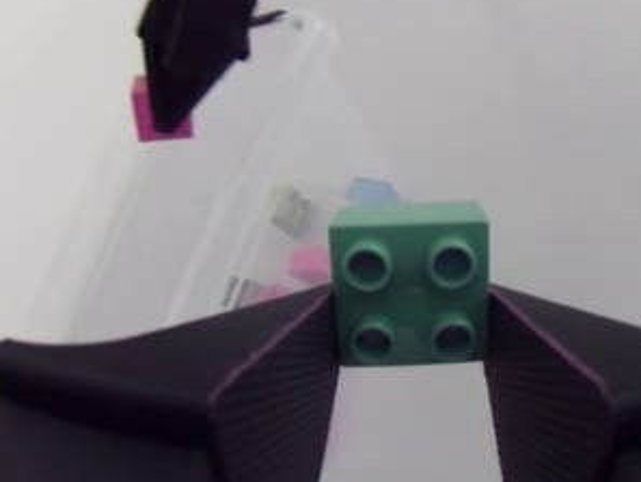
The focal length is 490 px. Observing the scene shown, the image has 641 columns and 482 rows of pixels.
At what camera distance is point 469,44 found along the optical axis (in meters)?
0.423

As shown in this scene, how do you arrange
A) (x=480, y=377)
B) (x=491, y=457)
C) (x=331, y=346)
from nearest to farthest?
(x=331, y=346)
(x=491, y=457)
(x=480, y=377)

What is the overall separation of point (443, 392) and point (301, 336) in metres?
0.260

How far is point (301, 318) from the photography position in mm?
80

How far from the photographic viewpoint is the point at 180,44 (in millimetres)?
173

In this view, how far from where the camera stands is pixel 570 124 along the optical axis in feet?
1.081

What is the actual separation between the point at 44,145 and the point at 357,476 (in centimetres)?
53.0

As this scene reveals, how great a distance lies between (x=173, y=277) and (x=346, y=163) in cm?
18.3

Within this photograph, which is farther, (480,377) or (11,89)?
(11,89)

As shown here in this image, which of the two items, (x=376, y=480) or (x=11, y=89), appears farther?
(x=11, y=89)

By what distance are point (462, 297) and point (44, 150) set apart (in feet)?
2.032

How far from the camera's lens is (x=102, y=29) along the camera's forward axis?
0.587 metres

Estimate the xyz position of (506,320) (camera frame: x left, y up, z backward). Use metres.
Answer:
(-0.033, -0.015, -0.083)

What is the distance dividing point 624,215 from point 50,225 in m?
0.637

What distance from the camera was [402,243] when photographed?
0.095 m

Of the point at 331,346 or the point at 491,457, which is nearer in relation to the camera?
the point at 331,346

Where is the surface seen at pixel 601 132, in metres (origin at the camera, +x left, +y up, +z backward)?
(-0.206, 0.076, -0.311)

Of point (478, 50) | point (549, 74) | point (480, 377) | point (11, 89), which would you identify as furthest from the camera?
point (11, 89)

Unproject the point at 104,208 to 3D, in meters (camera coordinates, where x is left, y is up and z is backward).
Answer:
(0.167, 0.019, -0.350)

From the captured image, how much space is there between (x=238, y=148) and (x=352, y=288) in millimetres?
351

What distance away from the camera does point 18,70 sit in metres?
0.510

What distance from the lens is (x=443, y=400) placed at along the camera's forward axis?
30.7cm

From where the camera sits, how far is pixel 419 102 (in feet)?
1.395
